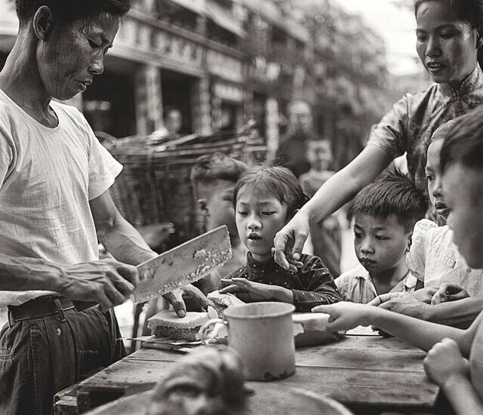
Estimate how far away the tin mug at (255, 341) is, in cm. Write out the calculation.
Opposite edges: (259, 302), (259, 381)
Actual size: about 21.0 cm
Size in the image = 381 - 302 = 79 px
Focal length: about 570 px
Depth = focal length * actual size / size in the image = 570 * 21.0 / 79 = 151.5 cm
